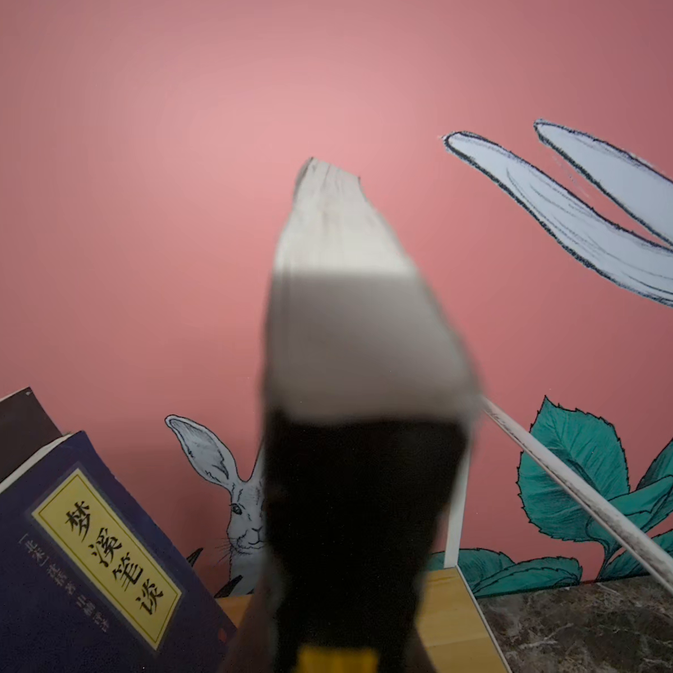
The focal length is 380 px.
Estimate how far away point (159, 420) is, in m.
0.43
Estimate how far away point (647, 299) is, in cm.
44.8
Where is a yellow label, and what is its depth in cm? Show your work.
Pixel: (77, 517)
Endpoints: (54, 490), (169, 620)
Size in the image = √((169 − 54)² + (620 − 490)²) = 174 px
True size ≈ 9.0 cm
Distance = focal length × true size / size in the image = 380 × 9.0 / 174 = 19.7 cm
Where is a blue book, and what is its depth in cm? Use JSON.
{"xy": [54, 582], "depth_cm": 16.3}
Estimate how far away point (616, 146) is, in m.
0.40
